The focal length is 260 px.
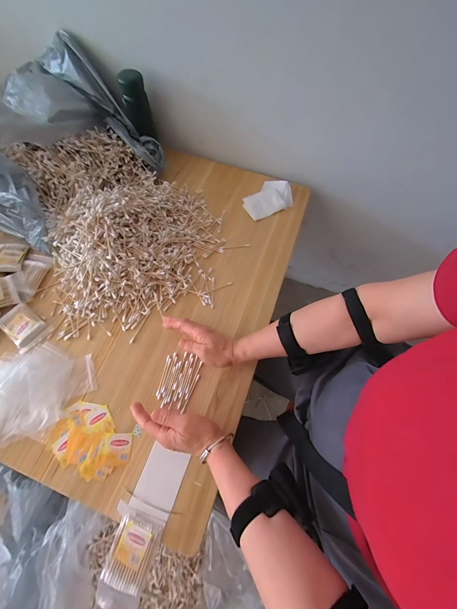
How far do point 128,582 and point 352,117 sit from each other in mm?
752

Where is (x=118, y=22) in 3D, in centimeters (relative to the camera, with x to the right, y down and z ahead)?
(-22.5, -58.1, 47.9)

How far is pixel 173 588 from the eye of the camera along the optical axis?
2.217ft

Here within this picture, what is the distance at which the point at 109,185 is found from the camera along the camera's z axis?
581 mm

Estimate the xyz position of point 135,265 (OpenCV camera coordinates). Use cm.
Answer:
(-18.1, -8.0, 50.2)

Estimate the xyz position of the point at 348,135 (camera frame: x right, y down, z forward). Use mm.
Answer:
(216, -307, 442)

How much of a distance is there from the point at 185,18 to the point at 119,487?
2.557 feet

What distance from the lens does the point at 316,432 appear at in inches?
15.01

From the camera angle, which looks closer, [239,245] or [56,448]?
[56,448]

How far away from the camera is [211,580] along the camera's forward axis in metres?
0.661

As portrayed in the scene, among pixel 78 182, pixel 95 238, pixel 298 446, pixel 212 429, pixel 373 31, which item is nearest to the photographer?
pixel 373 31

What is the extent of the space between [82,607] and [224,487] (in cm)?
57.4

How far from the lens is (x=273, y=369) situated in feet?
1.814

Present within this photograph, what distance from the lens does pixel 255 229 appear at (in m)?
0.581

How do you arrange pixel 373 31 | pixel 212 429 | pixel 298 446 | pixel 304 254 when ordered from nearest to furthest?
pixel 373 31 → pixel 212 429 → pixel 298 446 → pixel 304 254

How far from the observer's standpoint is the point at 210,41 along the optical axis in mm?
416

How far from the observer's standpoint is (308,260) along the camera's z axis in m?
0.869

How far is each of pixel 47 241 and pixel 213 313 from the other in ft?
1.185

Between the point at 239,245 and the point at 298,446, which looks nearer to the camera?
the point at 298,446

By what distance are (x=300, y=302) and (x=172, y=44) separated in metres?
0.811

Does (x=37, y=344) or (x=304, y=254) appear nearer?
(x=37, y=344)

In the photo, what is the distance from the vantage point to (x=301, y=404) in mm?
479

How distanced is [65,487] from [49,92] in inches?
28.04
